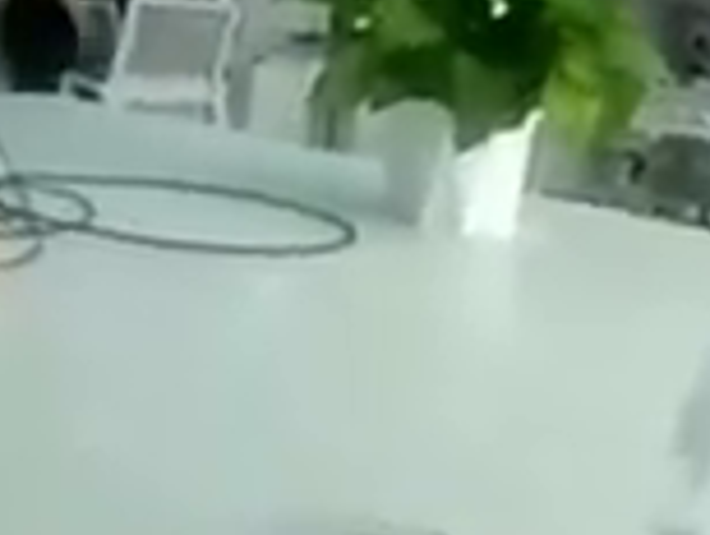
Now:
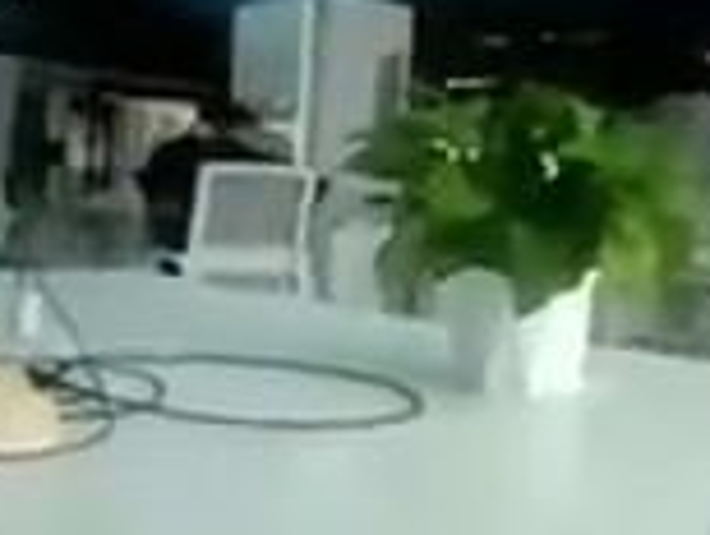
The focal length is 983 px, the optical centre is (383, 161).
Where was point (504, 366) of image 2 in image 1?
[440, 203]
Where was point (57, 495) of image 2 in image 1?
out of view
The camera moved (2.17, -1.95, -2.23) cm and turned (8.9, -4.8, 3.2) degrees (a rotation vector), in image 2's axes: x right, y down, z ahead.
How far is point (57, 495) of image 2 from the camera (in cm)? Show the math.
Match in image 1: out of view, so can't triangulate
Estimated depth: about 58.0 cm
